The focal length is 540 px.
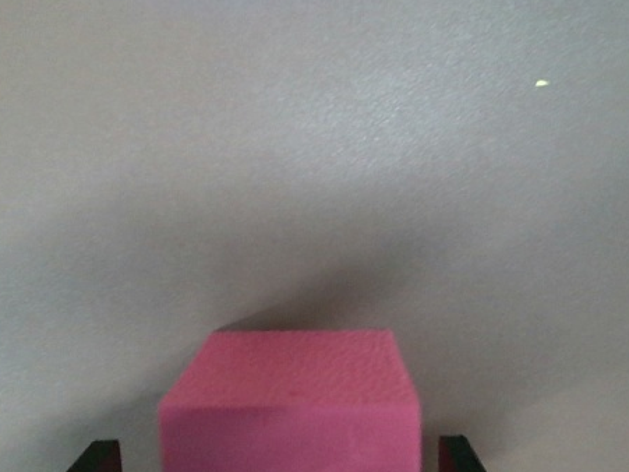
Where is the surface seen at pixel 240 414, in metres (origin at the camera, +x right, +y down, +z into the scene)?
(-0.017, 0.040, 0.120)

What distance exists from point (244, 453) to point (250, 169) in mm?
87

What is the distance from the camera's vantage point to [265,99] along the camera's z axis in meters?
0.170

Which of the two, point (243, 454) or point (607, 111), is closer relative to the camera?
point (243, 454)

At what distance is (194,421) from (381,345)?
2.46 inches

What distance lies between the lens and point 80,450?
18.1 cm

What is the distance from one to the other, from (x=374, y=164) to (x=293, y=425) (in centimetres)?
8.6

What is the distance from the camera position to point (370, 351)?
0.156m

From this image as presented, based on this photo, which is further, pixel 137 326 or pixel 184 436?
pixel 137 326

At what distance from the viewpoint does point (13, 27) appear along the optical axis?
0.552ft

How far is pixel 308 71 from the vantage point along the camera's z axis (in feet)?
0.553

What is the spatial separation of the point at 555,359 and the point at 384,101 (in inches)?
3.99

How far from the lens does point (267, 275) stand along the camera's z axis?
175mm

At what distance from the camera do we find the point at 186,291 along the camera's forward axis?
0.176 meters

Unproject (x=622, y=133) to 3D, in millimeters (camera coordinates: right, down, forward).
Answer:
(97, -32, 169)

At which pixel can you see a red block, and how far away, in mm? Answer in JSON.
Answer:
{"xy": [289, 462], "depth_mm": 120}

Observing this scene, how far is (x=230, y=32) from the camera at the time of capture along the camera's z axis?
6.60 inches

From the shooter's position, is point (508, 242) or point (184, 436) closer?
point (184, 436)
